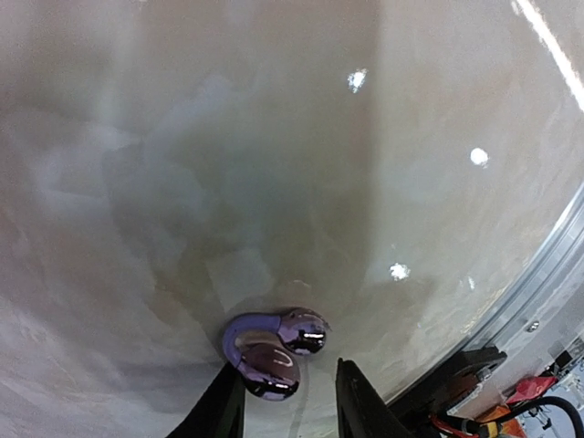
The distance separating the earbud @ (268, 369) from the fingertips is 2.2 centimeters.
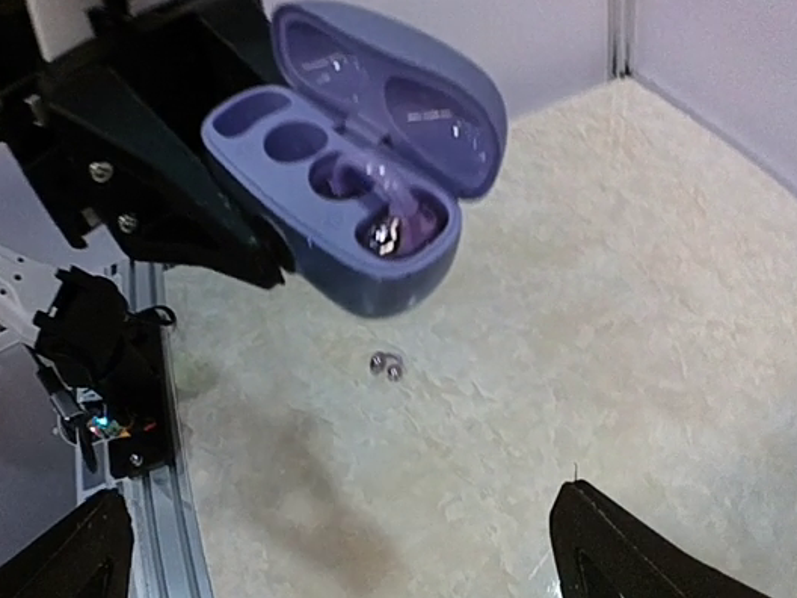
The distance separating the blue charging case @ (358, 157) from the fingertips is 7.3 centimeters.
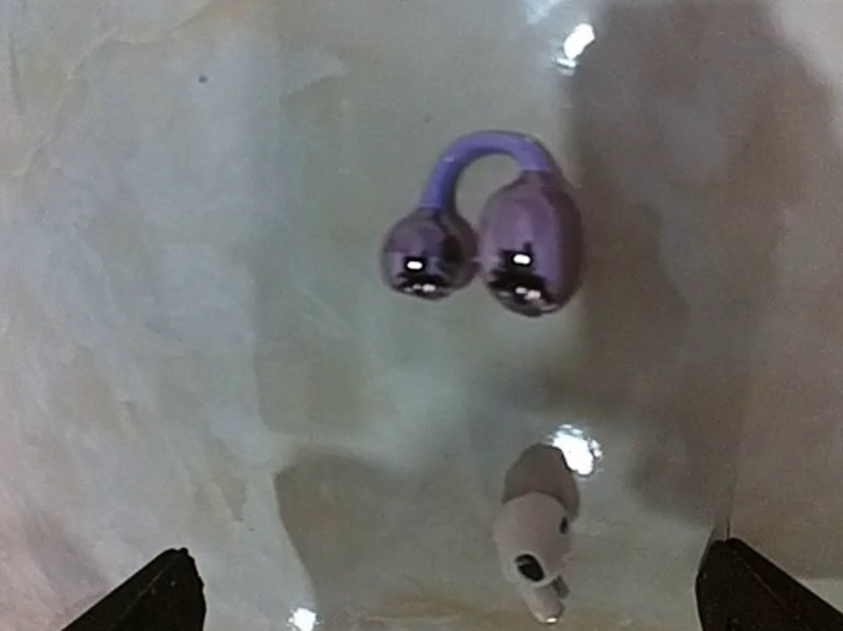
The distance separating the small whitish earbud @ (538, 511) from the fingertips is 2.0 centimeters.
